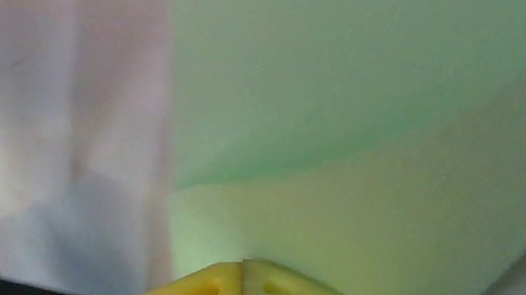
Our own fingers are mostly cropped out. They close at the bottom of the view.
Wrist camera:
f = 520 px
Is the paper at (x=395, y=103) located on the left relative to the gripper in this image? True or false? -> false
